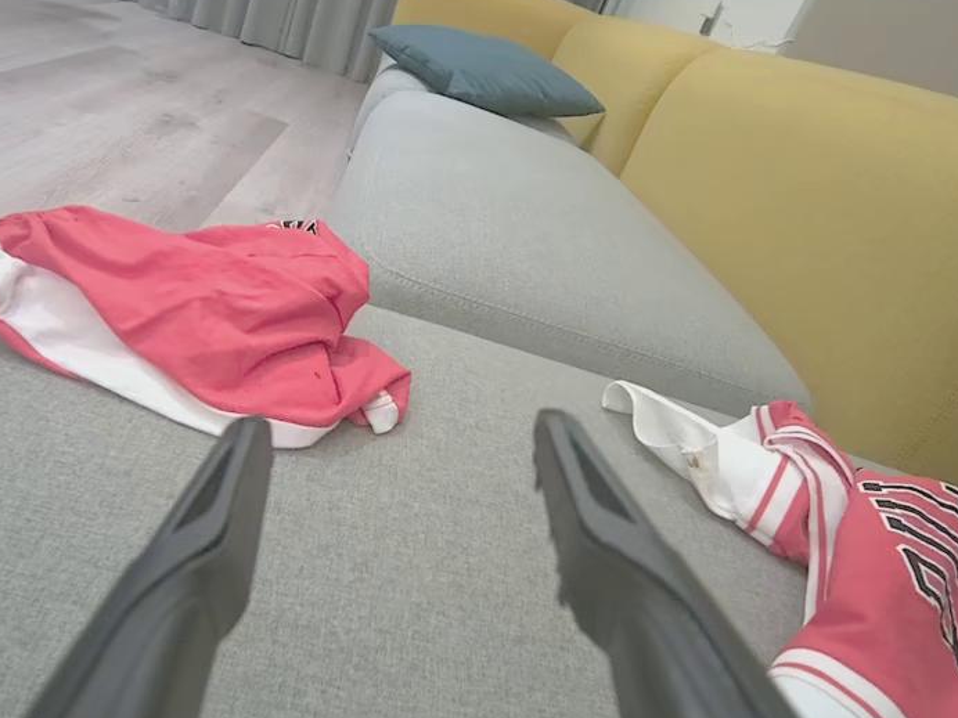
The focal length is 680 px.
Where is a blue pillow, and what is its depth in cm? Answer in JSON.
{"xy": [482, 71], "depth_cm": 159.3}
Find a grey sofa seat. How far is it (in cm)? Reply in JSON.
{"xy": [518, 251], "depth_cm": 71.7}
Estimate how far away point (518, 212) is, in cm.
82.8
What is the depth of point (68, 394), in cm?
29.0
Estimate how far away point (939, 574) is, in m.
0.286
